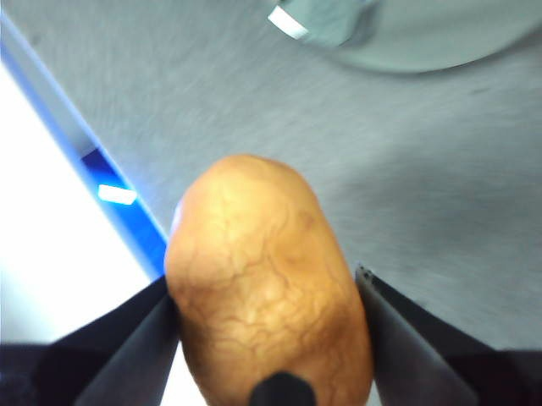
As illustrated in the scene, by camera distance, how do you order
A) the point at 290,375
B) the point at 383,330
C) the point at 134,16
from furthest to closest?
1. the point at 134,16
2. the point at 383,330
3. the point at 290,375

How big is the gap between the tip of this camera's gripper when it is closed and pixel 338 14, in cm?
13.8

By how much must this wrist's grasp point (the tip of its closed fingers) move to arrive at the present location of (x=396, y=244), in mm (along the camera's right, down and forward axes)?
(91, 7, 159)

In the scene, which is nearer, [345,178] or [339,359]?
[339,359]

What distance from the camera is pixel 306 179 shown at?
0.290 m

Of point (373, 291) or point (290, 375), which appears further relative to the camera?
point (373, 291)

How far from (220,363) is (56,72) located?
0.279 metres

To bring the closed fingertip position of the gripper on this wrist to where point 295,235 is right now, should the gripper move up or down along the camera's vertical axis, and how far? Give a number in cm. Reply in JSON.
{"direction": "up", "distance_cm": 1.7}

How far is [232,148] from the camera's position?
0.288m

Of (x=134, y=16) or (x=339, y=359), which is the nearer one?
(x=339, y=359)

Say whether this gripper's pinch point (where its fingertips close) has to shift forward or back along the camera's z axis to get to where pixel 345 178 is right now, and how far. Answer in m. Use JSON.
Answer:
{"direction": "forward", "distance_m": 0.156}

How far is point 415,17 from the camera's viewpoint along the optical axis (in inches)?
9.89

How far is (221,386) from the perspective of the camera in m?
0.089

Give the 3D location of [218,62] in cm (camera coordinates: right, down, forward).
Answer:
(-4.4, -10.4, 28.4)

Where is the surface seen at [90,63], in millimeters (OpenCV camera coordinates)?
(-138, -102, 283)

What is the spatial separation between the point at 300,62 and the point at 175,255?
22.2cm

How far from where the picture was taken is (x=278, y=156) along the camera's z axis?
28.9 cm

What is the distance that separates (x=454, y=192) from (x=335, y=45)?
0.150 metres

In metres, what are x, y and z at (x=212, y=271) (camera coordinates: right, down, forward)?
(-0.016, 0.017, 0.093)

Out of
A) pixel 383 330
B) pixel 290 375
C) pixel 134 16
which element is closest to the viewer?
pixel 290 375

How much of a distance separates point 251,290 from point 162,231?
0.215m

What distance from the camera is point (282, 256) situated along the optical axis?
96mm

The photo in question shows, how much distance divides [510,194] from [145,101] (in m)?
0.284

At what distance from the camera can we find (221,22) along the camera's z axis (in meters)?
0.282

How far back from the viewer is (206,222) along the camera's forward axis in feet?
0.324

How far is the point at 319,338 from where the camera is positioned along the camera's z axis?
3.61 inches

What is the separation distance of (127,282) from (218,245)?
0.226m
